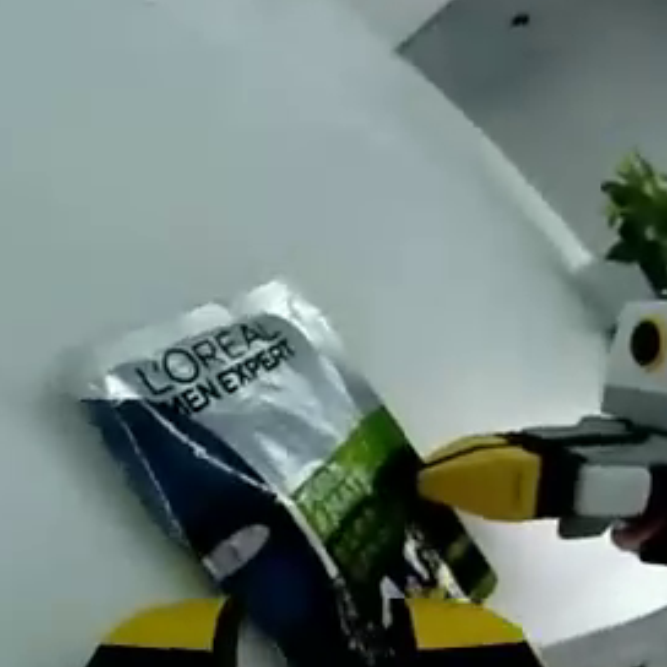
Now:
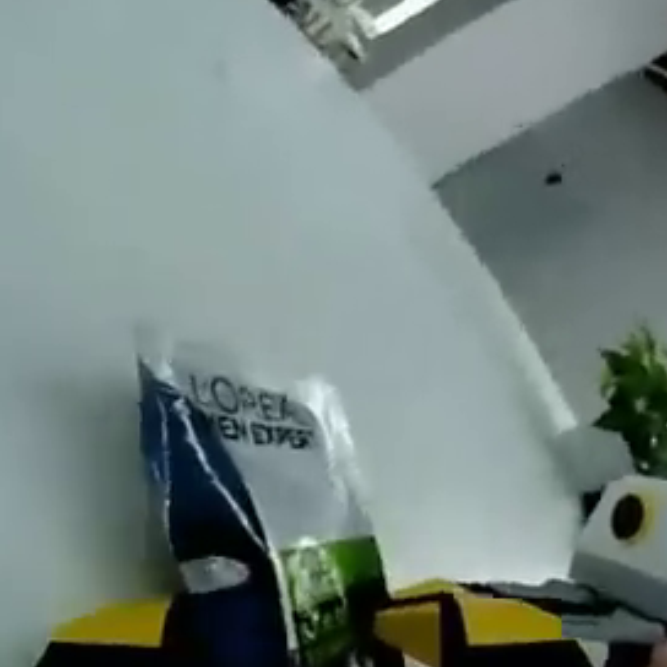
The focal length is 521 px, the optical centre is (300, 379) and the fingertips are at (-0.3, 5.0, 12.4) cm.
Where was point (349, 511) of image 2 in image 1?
[349, 394]
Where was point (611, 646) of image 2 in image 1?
[652, 470]
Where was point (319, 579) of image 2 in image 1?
[338, 493]
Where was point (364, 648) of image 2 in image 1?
[412, 518]
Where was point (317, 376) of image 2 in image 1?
[276, 278]
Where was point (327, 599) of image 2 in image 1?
[353, 505]
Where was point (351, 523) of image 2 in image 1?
[356, 405]
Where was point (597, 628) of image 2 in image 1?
[635, 455]
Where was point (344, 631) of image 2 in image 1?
[383, 521]
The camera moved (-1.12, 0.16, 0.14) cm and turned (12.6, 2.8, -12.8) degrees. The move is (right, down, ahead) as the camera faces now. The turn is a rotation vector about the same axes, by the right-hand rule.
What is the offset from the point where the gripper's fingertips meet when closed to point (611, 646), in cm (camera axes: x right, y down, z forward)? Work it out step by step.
In image 1: (652, 470)
Lens distortion: too large to triangulate
Depth by eye ≈ 16.4 cm
Right of the camera ≈ 12.7 cm
Down from the camera ≈ 10.9 cm
Offset = (right, down, depth) - fingertips = (12.7, 10.9, 16.4) - (-0.3, 5.0, 12.4) = (13.0, 5.9, 4.0) cm
If I closed now, would that point be between the fingertips? no
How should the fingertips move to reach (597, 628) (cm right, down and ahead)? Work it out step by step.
In image 1: (635, 455)
Lens distortion: too large to triangulate
Depth by eye ≈ 17.0 cm
Right of the camera ≈ 12.2 cm
Down from the camera ≈ 10.2 cm
Offset = (right, down, depth) - fingertips = (12.2, 10.2, 17.0) - (-0.3, 5.0, 12.4) = (12.5, 5.2, 4.6) cm
If I closed now, would that point be between the fingertips? no
